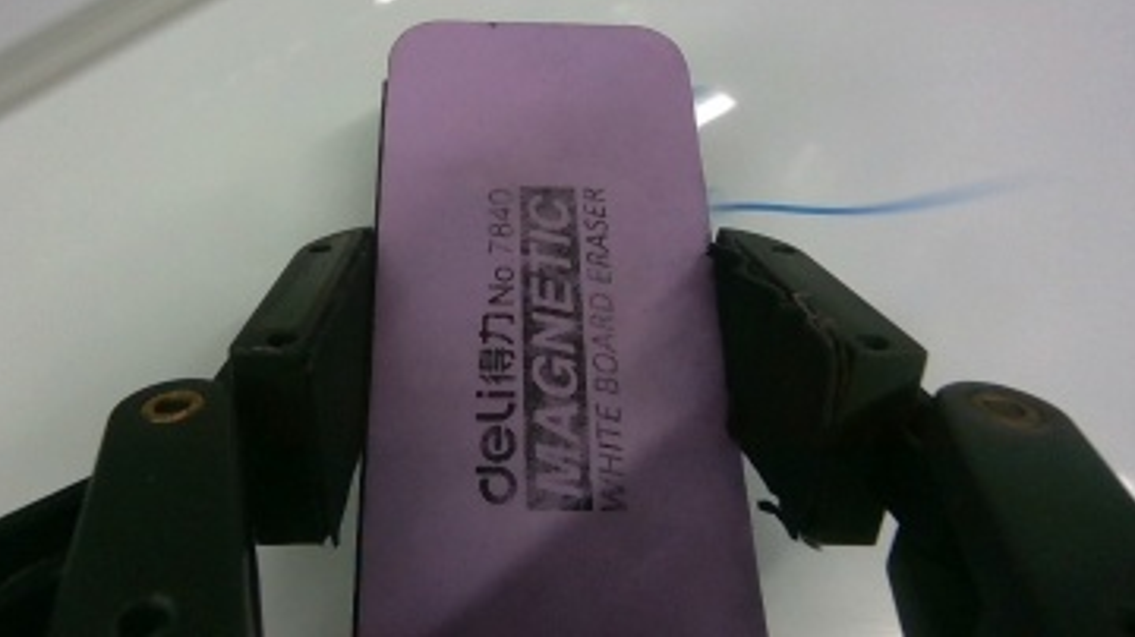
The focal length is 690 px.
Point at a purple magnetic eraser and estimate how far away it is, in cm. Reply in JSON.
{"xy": [556, 506], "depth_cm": 7.8}
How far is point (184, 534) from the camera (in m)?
0.051
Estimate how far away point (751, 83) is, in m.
0.145
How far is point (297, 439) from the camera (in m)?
0.070
